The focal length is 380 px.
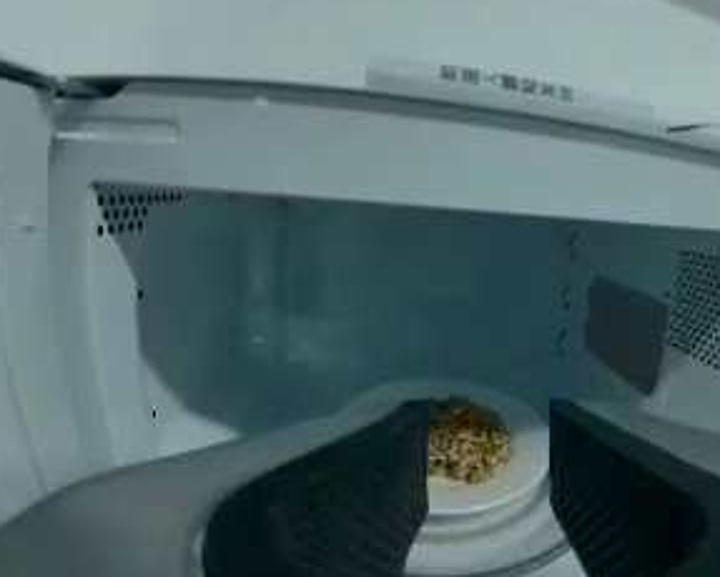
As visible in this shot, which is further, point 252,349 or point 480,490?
point 252,349

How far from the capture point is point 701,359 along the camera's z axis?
15.9cm

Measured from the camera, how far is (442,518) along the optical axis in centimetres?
19.4

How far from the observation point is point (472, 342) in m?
0.388

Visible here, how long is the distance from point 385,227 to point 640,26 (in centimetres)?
46.2

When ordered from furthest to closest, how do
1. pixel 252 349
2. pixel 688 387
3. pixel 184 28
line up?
pixel 184 28 → pixel 252 349 → pixel 688 387

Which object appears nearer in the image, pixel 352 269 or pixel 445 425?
pixel 445 425

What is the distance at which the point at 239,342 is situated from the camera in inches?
13.19

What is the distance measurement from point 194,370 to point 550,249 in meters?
0.324

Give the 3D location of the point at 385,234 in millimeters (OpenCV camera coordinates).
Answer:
(23, -53, 378)

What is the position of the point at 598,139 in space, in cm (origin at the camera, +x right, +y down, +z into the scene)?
(7.5, -4.8, 9.9)

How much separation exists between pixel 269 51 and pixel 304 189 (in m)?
0.409

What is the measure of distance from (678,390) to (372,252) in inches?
11.45

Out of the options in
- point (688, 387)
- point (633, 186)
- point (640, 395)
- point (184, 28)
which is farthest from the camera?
point (184, 28)

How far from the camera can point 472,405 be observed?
0.281 m

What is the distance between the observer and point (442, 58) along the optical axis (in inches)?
15.66

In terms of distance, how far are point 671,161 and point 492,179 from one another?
0.231ft

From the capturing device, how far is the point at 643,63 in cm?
35.7

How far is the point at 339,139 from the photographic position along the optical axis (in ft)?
0.357

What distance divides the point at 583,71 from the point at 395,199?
1.480 ft

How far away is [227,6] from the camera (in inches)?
16.36

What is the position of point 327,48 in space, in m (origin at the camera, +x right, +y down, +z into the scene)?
(-0.056, -0.279, 0.413)

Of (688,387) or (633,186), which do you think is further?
(688,387)
